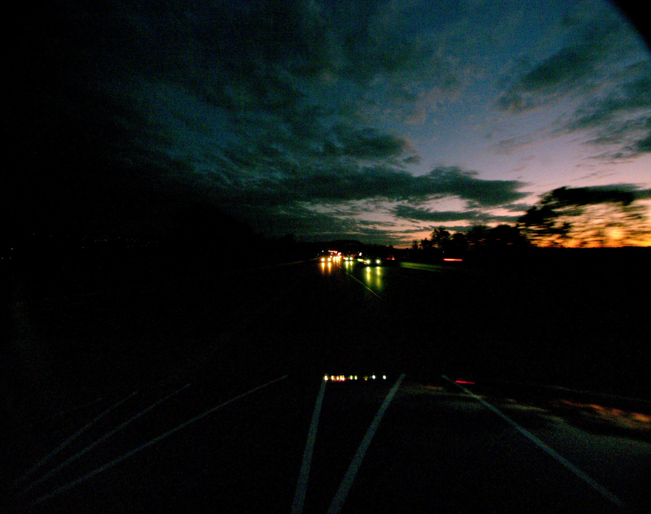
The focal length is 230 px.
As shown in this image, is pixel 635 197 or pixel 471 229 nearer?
pixel 635 197

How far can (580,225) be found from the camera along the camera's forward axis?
2854 centimetres

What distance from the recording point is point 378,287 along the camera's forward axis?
11659 mm

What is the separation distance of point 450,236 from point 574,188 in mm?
33990

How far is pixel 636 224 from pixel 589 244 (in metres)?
4.56

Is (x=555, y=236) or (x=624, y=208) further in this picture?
(x=555, y=236)

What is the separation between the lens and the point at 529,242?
3588 centimetres

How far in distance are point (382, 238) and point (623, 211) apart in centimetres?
2763

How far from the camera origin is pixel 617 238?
91.5 ft

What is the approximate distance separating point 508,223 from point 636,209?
686 inches

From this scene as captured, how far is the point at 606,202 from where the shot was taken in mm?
25911

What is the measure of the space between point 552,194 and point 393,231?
21454mm

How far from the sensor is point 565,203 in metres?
29.3

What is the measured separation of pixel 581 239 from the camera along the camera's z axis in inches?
1121

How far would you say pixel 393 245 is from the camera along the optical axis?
1613 inches

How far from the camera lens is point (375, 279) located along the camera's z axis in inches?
609

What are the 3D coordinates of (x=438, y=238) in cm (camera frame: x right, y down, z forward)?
(3301, -623, 6734)

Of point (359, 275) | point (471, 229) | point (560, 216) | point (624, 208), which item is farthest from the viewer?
point (471, 229)

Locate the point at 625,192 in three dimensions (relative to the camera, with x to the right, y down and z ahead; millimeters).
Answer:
(33445, -7531, 25612)

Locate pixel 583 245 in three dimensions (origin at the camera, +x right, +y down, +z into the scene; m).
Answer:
(31.85, -1.75, 28.33)

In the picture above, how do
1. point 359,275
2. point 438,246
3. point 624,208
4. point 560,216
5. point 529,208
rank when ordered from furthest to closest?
point 438,246 → point 529,208 → point 560,216 → point 624,208 → point 359,275

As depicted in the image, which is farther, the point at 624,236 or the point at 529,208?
the point at 529,208

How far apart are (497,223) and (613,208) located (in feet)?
57.2
